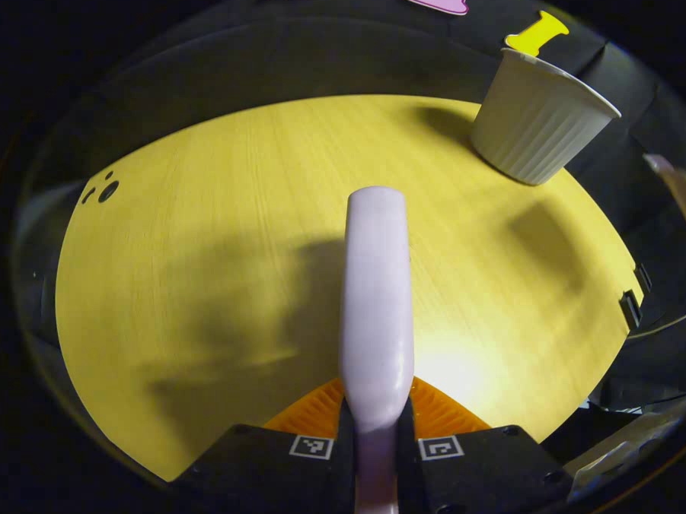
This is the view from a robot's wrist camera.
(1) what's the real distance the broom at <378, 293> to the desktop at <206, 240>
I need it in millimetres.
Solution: About 167 mm.
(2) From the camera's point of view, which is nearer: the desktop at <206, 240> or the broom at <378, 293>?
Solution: The broom.
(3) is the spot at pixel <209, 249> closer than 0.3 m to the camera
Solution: Yes.
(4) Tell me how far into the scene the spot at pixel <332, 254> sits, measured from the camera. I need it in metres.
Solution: About 0.194 m.
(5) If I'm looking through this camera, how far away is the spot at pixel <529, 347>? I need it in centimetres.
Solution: About 15.8 cm.
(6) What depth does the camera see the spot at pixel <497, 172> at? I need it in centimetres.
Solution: About 27.1 cm.
